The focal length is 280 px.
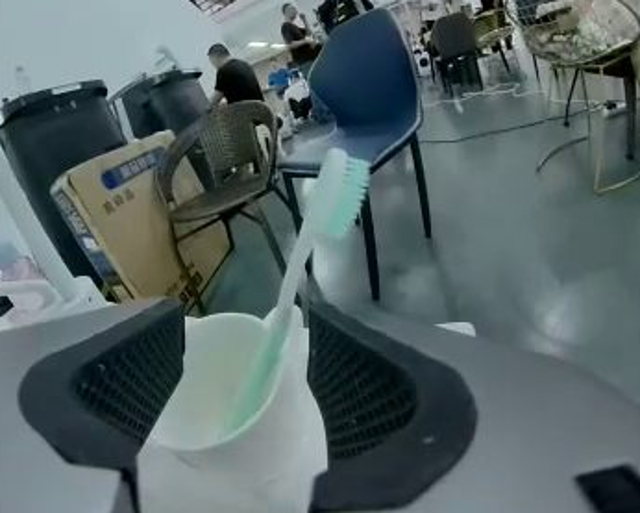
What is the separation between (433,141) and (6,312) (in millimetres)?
2203

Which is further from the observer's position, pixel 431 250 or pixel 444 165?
pixel 444 165

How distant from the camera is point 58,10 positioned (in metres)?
0.784

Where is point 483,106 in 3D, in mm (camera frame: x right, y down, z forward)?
(1489, -1162, 2140)

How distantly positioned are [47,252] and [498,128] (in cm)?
222.4

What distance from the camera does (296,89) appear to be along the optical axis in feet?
13.899

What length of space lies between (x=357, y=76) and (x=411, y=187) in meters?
0.712

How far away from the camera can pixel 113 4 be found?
1241mm

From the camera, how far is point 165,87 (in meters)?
1.262

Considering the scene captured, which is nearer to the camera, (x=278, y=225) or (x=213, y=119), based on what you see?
(x=213, y=119)

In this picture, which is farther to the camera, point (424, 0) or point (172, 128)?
point (424, 0)

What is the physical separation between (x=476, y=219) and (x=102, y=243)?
1338mm

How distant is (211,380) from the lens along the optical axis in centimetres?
22.4

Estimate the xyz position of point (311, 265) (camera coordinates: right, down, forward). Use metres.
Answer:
(-0.032, 0.038, 1.157)

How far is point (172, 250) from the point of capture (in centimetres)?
101.5

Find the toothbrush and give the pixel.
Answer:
[289, 275]

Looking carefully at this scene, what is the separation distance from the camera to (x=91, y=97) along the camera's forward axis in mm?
787

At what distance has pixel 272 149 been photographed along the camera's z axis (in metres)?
0.828
